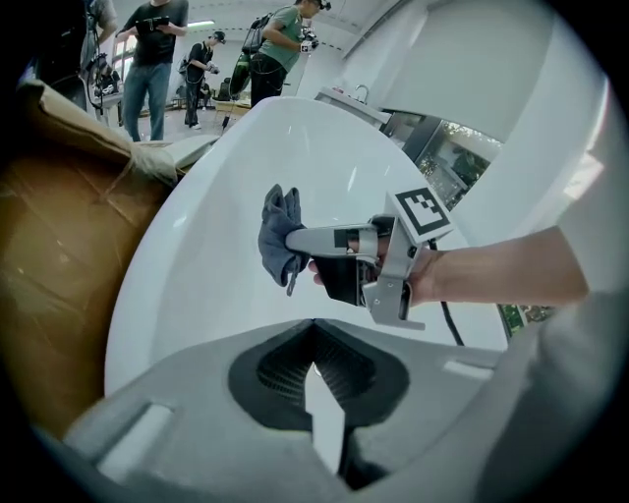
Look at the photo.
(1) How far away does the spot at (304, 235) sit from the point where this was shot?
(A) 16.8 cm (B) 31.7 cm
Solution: A
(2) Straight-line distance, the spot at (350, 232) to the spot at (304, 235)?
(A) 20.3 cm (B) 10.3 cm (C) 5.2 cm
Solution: C
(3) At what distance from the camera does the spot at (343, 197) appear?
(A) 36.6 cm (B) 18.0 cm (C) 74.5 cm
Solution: C
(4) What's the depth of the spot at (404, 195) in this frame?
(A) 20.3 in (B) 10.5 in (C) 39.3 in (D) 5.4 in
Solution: D
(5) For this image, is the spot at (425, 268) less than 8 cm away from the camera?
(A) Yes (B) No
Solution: B
